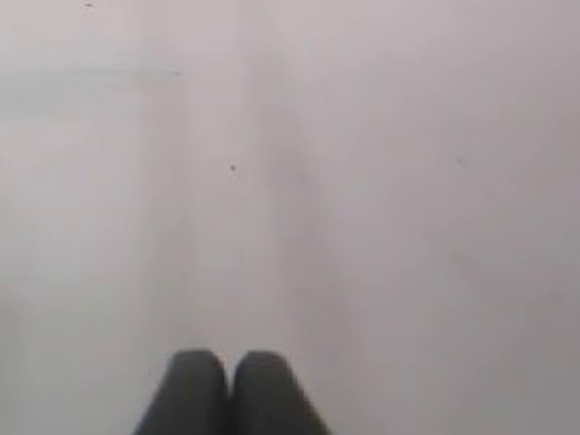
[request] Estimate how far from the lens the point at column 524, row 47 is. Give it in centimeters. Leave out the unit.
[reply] 51.8
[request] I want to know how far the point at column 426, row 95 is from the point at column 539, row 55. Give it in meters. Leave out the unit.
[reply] 0.074
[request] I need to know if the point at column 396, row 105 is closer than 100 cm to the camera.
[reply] yes
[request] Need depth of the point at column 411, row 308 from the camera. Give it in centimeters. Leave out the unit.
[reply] 36.2
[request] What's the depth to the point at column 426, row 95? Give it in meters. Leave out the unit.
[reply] 0.476
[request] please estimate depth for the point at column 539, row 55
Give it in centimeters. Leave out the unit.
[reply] 51.3
